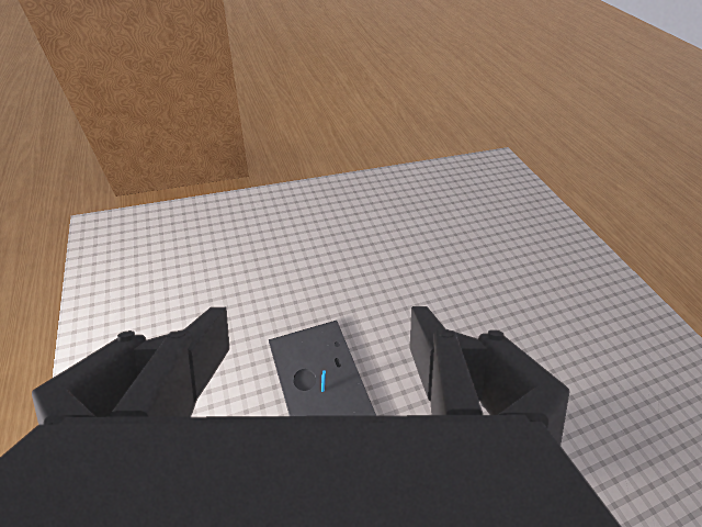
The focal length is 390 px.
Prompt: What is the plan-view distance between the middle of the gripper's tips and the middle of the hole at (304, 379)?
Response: Approximately 15.3 cm

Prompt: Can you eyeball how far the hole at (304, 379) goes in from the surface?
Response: Approximately 0.8 cm

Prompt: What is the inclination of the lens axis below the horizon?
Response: Approximately 50 deg

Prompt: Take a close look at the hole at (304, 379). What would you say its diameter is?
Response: Approximately 3.3 cm

